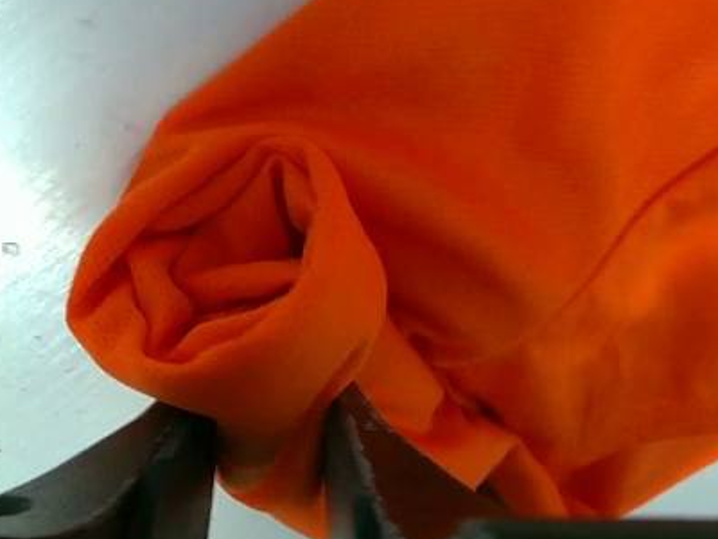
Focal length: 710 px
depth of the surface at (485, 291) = 16.1 centimeters
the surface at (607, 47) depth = 14.6 centimeters
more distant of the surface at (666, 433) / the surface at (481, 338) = the surface at (666, 433)
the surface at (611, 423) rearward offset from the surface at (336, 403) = 9.7 centimeters
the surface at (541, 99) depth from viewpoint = 14.9 centimeters
